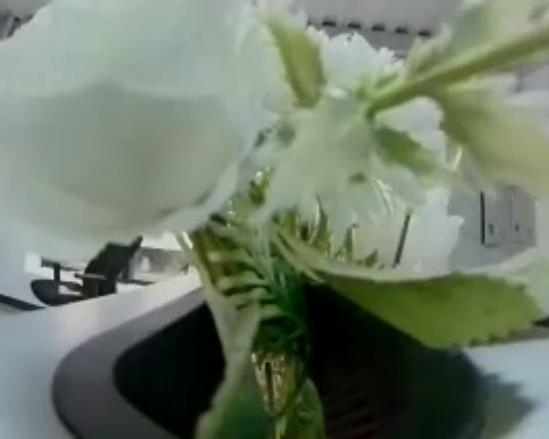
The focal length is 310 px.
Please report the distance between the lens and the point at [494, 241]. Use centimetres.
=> The depth is 225.6 cm.
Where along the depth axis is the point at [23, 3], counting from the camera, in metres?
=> I'd estimate 2.058 m.
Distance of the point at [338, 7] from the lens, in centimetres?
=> It's 215.3 cm away.
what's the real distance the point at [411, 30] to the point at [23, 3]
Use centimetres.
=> Around 382.4 cm.
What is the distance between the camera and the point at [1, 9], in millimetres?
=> Around 2120 mm.
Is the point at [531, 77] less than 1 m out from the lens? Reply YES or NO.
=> NO
